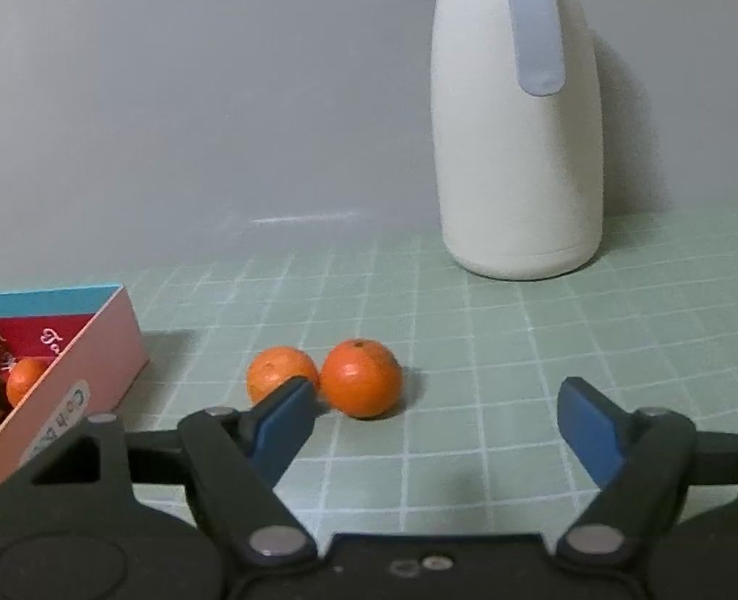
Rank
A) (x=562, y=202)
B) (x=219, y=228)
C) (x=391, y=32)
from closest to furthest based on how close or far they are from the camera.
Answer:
(x=562, y=202) → (x=391, y=32) → (x=219, y=228)

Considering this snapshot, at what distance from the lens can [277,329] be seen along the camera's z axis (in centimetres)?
37.5

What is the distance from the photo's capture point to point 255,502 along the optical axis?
69 millimetres

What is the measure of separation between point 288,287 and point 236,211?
0.492ft

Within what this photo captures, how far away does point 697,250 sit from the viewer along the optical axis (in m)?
0.37

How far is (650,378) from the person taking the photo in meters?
0.26

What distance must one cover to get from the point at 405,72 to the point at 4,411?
422 mm

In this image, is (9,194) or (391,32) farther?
(9,194)

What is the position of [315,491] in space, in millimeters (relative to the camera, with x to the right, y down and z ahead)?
(-26, 89, 238)

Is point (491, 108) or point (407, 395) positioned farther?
point (491, 108)

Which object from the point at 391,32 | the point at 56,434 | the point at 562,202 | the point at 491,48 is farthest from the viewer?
the point at 391,32

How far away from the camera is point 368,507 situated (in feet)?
0.74

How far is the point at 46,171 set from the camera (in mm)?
548

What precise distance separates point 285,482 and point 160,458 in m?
0.16

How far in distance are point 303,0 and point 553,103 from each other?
0.850 ft

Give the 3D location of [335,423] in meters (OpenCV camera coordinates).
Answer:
(-0.018, 0.065, 0.279)

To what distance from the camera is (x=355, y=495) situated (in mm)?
233

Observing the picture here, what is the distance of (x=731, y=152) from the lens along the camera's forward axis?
42.6cm

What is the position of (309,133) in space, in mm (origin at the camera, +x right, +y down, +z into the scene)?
(-58, -155, 489)

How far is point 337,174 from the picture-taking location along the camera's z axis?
19.80 inches

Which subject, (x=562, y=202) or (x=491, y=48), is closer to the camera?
(x=491, y=48)

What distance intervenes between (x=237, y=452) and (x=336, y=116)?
43.8 centimetres

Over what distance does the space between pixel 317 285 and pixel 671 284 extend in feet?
0.88
